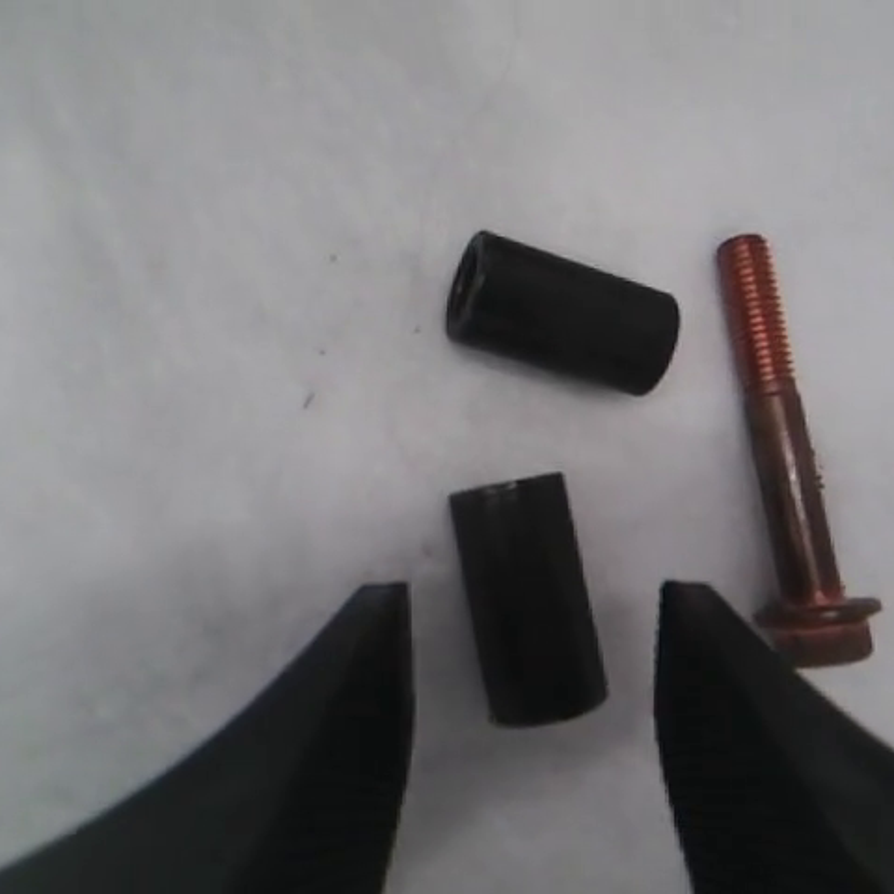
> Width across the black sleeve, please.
That'd be about 17 mm.
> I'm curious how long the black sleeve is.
Around 33 mm long.
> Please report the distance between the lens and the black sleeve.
Looks like 127 mm.
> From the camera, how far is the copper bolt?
It's 149 mm away.
